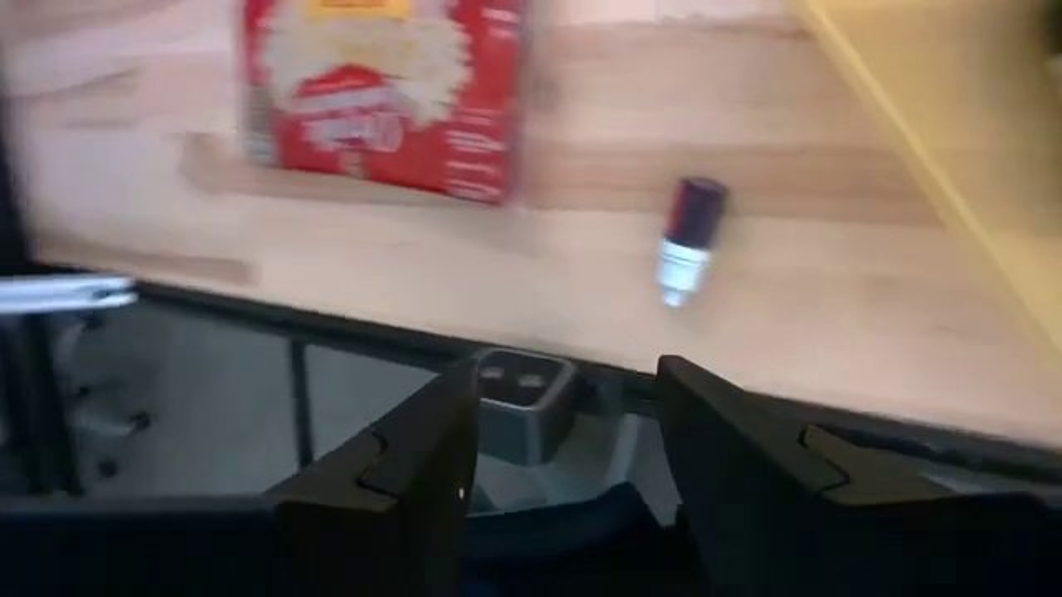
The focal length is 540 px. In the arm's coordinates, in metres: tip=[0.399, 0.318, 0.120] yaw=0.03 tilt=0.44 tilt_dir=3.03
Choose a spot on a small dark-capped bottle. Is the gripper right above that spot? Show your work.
Small dark-capped bottle: pixel (689, 234)
Spot straight below the gripper: (681, 271)
Error right in the image ≈ 0.001 m
Error up in the image ≈ 0.014 m
Image right, in the arm's axes = (cos(yaw), sin(yaw)) = (cos(0.03), sin(0.03)) = (1.000, 0.030)
Image up, in the arm's axes = (-sin(yaw), cos(yaw)) = (-0.030, 1.000)
Move = error right × image right + error up × image up = 0.001 × (1.000, 0.030) + 0.014 × (-0.030, 1.000) = (0.001, 0.014) m
Goal = tip + move = (0.399, 0.318) + (0.001, 0.014) = (0.400, 0.332) m
Distance to move = √(0.001² + 0.014²) = 0.014 m
Lined up (within 0.02 m)? 0.014 < 0.02, so yes
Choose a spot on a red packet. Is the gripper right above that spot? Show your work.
Red packet: pixel (385, 83)
Spot straight below the gripper: (681, 271)
Error right in the image ≈ -0.130 m
Error up in the image ≈ 0.070 m
Image right, in the arm's axes = (cos(yaw), sin(yaw)) = (cos(0.03), sin(0.03)) = (1.000, 0.030)
Image up, in the arm's axes = (-sin(yaw), cos(yaw)) = (-0.030, 1.000)
Move = error right × image right + error up × image up = -0.130 × (1.000, 0.030) + 0.070 × (-0.030, 1.000) = (-0.132, 0.066) m
Goal = tip + move = (0.399, 0.318) + (-0.132, 0.066) = (0.267, 0.384) m
Distance to move = √((-0.132)² + 0.066²) = 0.148 m
Lined up (within 0.02 m)? 0.148 ≥ 0.02, so no
